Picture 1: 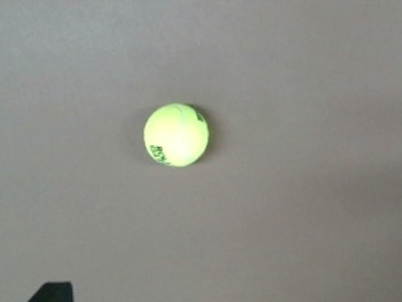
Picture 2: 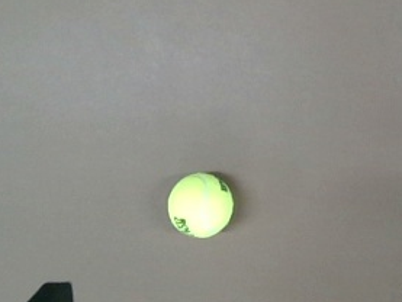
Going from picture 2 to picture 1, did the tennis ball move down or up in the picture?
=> up
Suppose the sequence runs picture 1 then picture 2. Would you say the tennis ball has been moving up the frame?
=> no
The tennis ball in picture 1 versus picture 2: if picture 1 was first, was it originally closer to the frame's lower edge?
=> no
